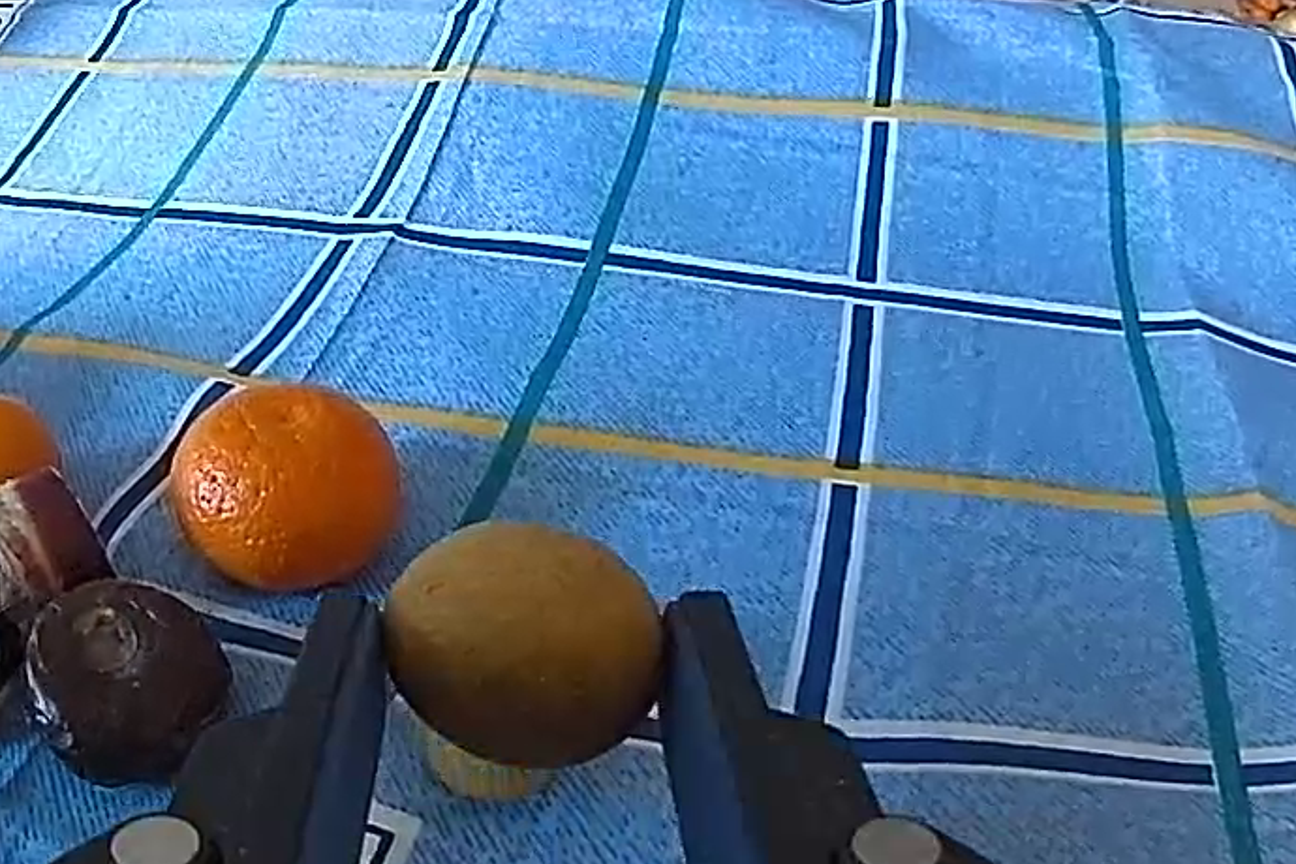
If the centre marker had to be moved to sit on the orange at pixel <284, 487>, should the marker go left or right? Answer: left
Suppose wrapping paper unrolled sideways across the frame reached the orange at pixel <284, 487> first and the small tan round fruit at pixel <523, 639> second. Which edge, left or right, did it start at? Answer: left
